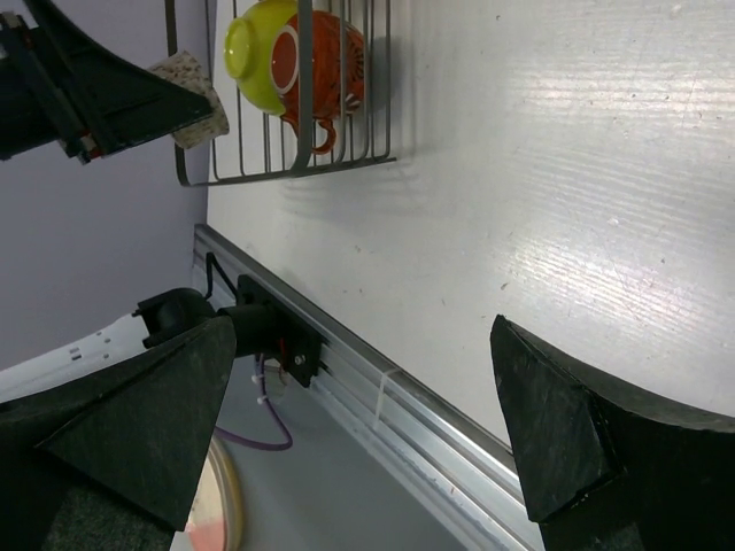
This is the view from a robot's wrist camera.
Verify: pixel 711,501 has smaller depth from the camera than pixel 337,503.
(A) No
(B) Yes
(B)

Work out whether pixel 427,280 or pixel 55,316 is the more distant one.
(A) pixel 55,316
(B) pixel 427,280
(A)

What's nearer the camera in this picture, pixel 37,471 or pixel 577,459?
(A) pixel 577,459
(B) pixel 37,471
(B)

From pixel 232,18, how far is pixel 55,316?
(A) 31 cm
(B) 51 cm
(B)

